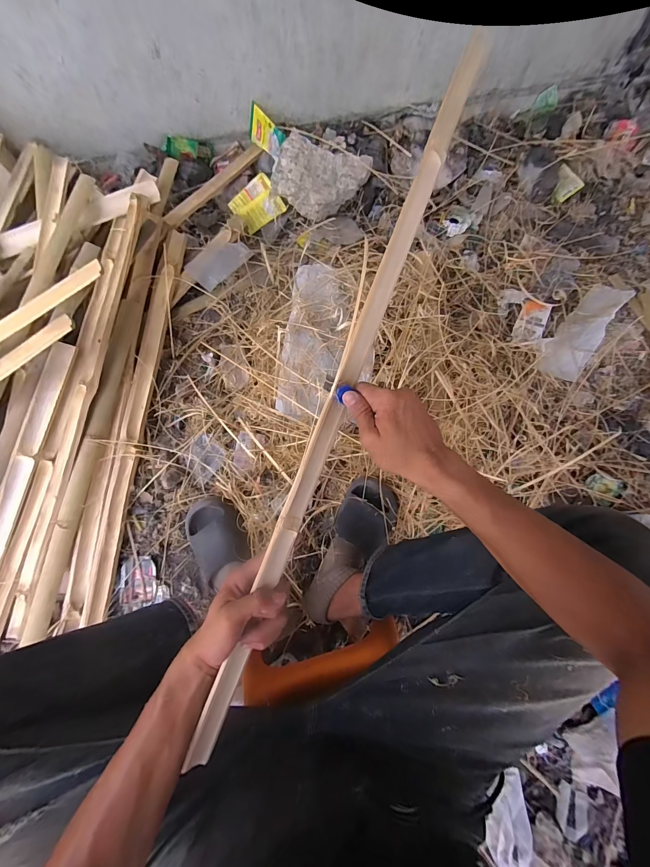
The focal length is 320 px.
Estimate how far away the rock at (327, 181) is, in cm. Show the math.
Edge pixels: (280, 150), (367, 180)
Actual size ~ 23.2 cm
Size in the image = sqrt((367 - 280)**2 + (180 - 150)**2) = 92 px
Distance from the camera = focal length * actual size / size in the image = 320 * 23.2 / 92 = 80.7 cm
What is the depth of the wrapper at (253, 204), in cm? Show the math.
Edge pixels: (241, 228), (283, 199)
Actual size ~ 13.2 cm
Size in the image = sqrt((283 - 241)**2 + (228 - 199)**2) = 51 px
Distance from the camera = focal length * actual size / size in the image = 320 * 13.2 / 51 = 82.8 cm
